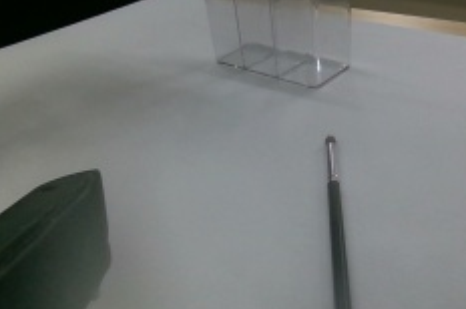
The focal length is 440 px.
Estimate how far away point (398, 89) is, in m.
0.359
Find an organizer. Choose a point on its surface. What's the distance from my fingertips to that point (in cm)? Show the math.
Where the fingertips would meet: pixel (313, 181), depth ≈ 11.2 cm
Organizer: pixel (280, 11), depth ≈ 34.9 cm
Forward = object depth - fingertip depth = 34.9 - 11.2 = 23.7 cm
Right of the fingertips ≈ -0.7 cm
Down from the fingertips ≈ -12.3 cm
Distance = √(forward² + right² + down²) = √(23.7² + (-0.7)² + (-12.3)²) = 26.7 cm
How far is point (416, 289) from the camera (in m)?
0.198
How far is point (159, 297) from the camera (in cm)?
20.8
